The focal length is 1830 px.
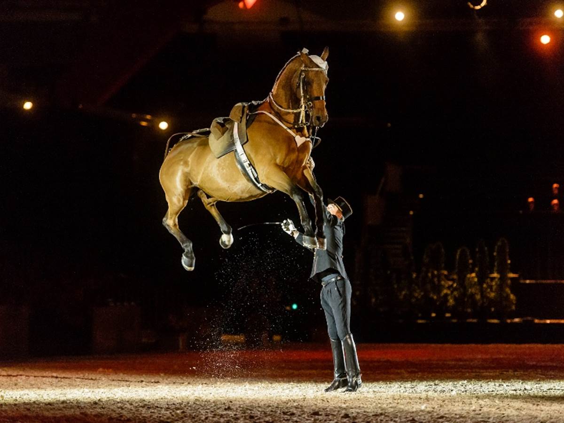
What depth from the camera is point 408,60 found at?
40875 mm

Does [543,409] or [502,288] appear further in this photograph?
[502,288]

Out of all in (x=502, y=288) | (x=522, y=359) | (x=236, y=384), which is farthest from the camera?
(x=502, y=288)

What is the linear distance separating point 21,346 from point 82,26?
650cm

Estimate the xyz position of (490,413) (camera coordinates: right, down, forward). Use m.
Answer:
(1.83, 1.77, 16.02)

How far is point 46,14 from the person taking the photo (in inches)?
1347

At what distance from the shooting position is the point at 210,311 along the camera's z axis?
1570 inches

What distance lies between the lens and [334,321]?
790 inches

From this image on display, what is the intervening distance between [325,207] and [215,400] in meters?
2.52

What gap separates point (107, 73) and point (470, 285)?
1638cm

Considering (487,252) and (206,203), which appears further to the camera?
(487,252)

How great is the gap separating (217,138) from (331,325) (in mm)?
4113

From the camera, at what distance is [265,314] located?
39.1 metres

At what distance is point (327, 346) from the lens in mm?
39875

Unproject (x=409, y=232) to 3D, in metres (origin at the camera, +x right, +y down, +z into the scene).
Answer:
(3.35, 0.56, 48.12)

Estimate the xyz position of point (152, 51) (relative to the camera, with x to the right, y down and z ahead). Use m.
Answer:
(-1.99, -2.46, 28.06)

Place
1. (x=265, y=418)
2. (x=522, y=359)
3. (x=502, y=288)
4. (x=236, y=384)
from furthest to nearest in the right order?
1. (x=502, y=288)
2. (x=522, y=359)
3. (x=236, y=384)
4. (x=265, y=418)

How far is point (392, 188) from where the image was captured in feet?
157

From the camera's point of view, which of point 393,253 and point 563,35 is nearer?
point 563,35

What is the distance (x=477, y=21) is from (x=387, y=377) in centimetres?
1232

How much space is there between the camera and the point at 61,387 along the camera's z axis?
22.5m

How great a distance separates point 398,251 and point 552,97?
706cm

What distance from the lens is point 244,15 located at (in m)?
36.5
